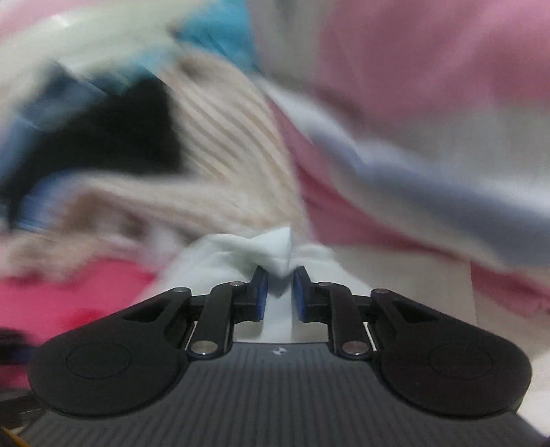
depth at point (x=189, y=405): 1.5 inches
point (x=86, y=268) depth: 7.3 inches
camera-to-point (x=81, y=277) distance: 6.9 inches
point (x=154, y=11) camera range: 27.0 inches
